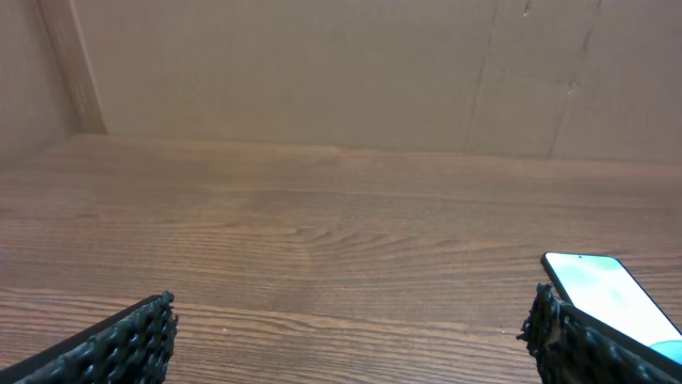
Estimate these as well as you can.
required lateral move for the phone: Right
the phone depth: 32.6 cm
